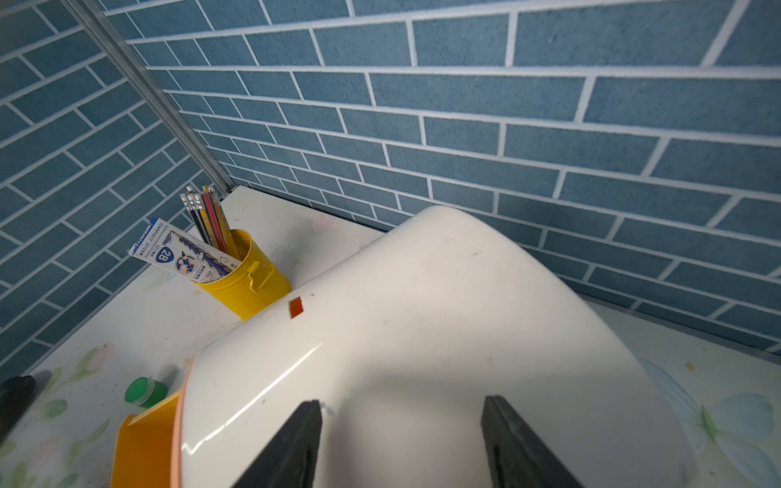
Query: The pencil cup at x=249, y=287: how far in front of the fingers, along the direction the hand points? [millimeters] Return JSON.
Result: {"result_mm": 264}
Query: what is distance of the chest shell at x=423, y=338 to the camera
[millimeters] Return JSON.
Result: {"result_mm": 116}
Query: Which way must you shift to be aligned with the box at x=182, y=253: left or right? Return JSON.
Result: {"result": "left"}
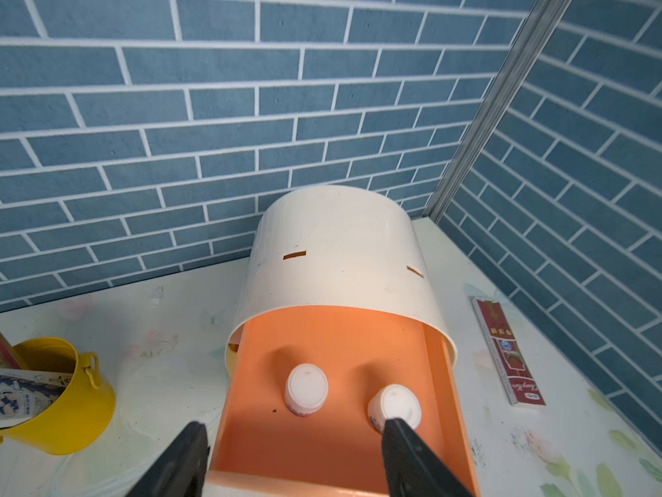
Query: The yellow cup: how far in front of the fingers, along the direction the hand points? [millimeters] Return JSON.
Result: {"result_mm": 136}
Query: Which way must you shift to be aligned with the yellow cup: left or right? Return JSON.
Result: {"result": "left"}
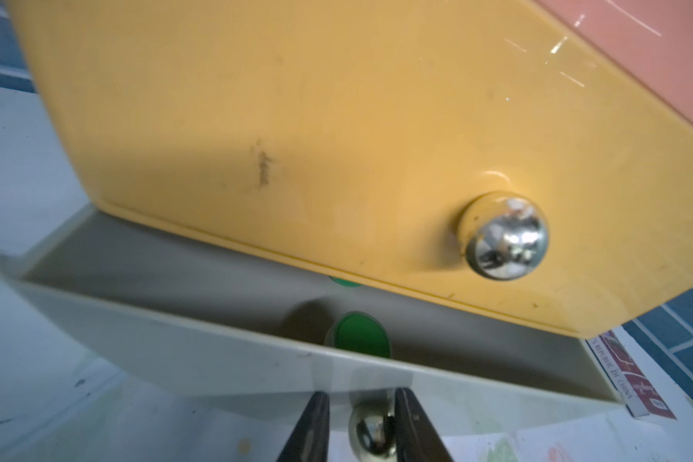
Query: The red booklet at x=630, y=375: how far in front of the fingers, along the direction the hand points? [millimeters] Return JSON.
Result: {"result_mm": 136}
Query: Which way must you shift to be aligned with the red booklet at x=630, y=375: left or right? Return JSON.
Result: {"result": "right"}
